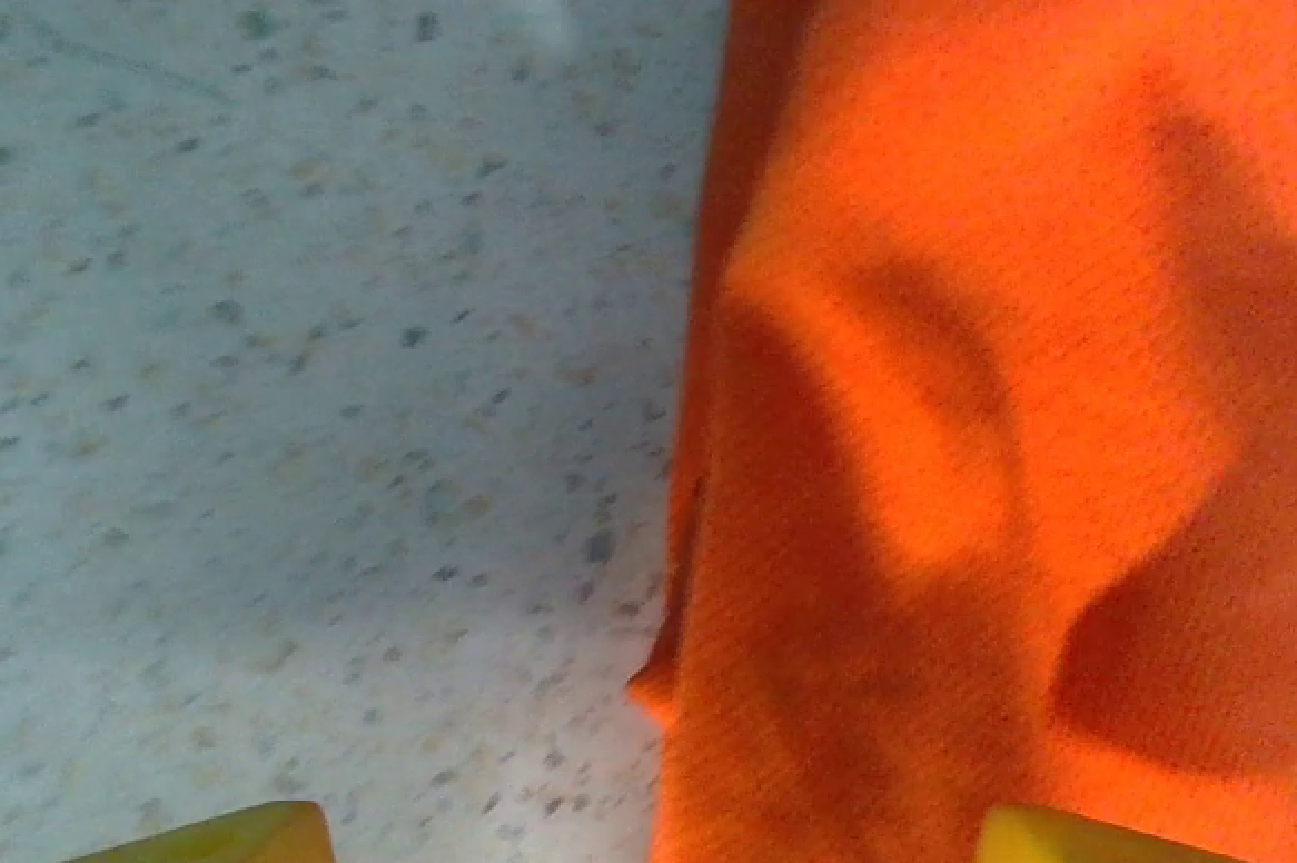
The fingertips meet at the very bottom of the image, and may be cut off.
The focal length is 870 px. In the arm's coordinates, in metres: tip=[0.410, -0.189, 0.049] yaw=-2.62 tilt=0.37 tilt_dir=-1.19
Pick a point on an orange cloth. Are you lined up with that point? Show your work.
Orange cloth: pixel (1008, 501)
Spot straight below the gripper: (637, 741)
Gap right in the image ≈ 0.048 m
Gap up in the image ≈ 0.036 m
Image right, in the arm's axes = (cos(yaw), sin(yaw)) = (cos(-2.62), sin(-2.62)) = (-0.867, -0.498)
Image up, in the arm's axes = (-sin(yaw), cos(yaw)) = (0.498, -0.867)
Move = gap right · image right + gap up · image up = 0.048 · (-0.867, -0.498) + 0.036 · (0.498, -0.867) = (-0.024, -0.055) m
Goal = tip + move = (0.410, -0.189) + (-0.024, -0.055) = (0.386, -0.244) m
Distance to move = √((-0.024)² + (-0.055)²) = 0.060 m
Lined up (within 0.02 m)? 0.060 ≥ 0.02, so no
